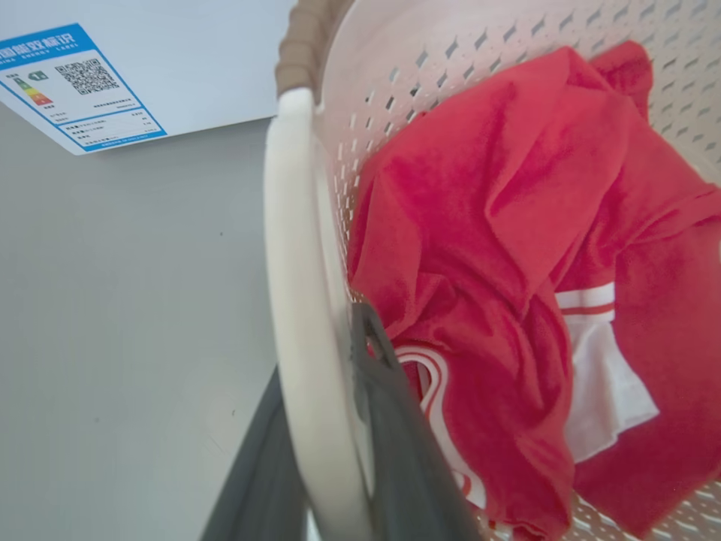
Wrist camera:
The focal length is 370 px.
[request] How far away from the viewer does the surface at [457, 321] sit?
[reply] It's about 5.5 inches away.
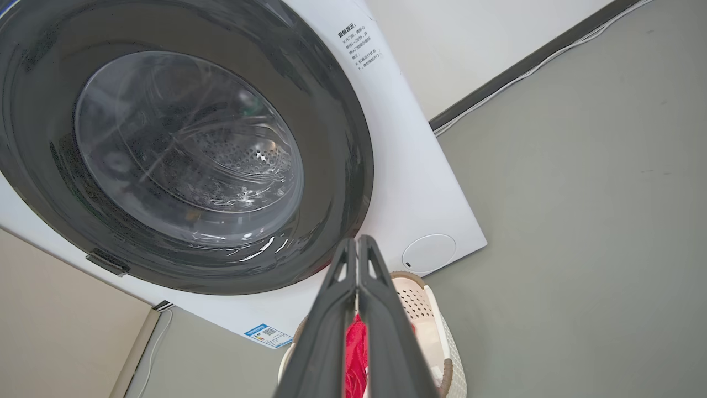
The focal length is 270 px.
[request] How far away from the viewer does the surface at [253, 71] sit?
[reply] It's about 12.4 inches away.
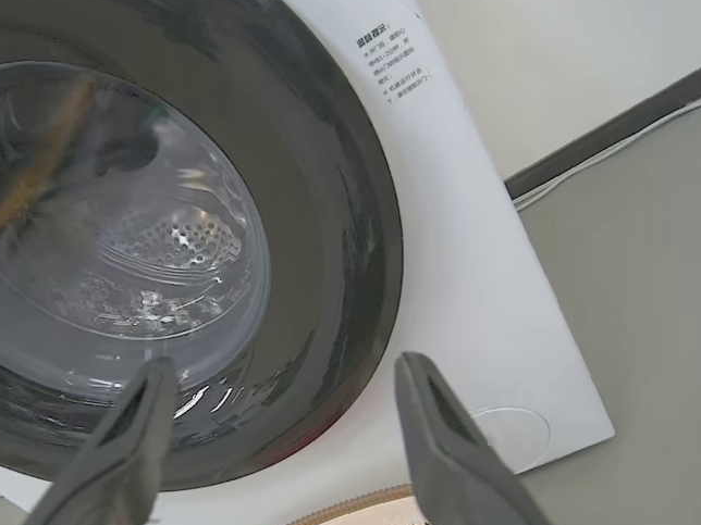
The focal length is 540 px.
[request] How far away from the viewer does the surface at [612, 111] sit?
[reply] It's about 39.9 inches away.
